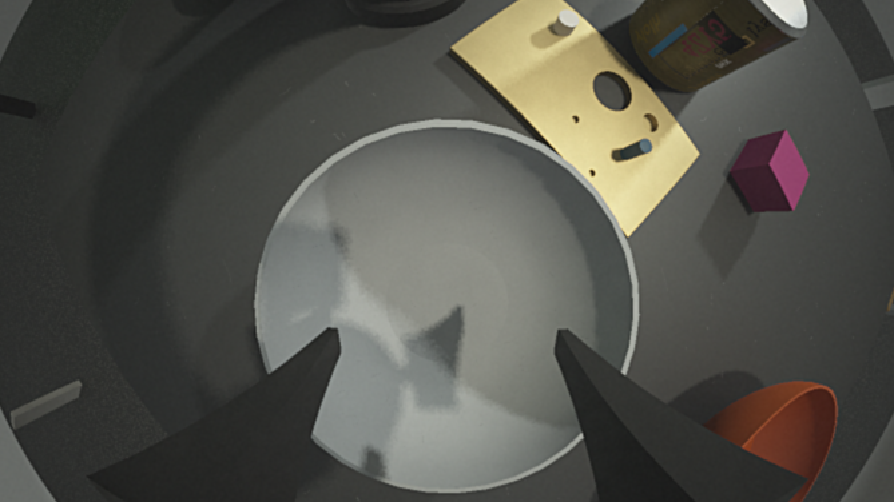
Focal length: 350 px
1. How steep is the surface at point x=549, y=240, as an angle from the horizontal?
approximately 45 degrees
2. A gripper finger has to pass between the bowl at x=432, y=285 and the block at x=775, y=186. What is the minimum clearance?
approximately 0.14 m
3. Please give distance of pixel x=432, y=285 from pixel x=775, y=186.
approximately 0.24 m
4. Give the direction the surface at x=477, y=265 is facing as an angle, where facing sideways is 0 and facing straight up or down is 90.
approximately 90 degrees
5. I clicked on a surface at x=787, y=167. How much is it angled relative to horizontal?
approximately 0 degrees
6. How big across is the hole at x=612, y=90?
approximately 0.03 m
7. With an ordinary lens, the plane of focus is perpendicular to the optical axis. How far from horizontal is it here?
approximately 3 degrees
